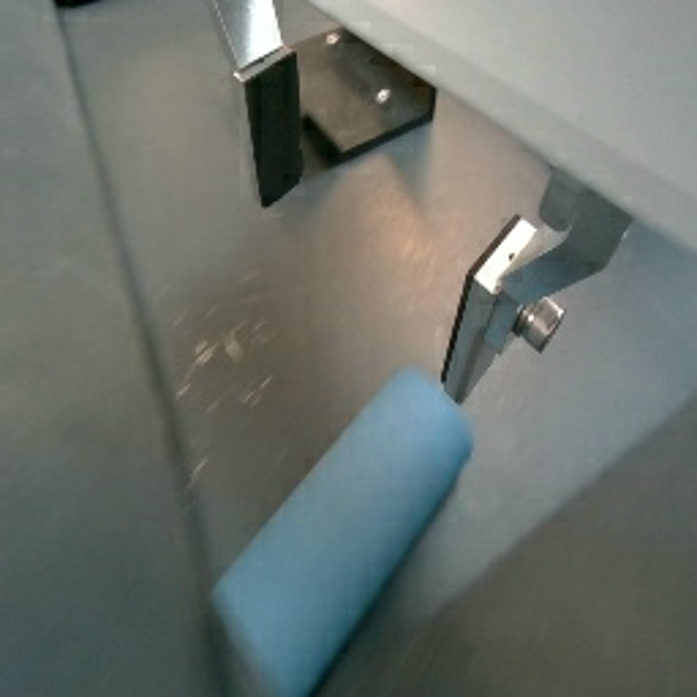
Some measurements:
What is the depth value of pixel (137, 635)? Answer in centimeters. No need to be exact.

It's roughly 13 cm from the lens.

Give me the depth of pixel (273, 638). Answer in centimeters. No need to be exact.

I'd estimate 13 cm.

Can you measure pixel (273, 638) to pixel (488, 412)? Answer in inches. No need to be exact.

It comes to 5 in.

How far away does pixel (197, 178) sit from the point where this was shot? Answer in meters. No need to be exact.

Roughly 0.29 m from the viewpoint.

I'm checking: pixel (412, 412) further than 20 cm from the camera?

No

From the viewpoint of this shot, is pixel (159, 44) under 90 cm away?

Yes

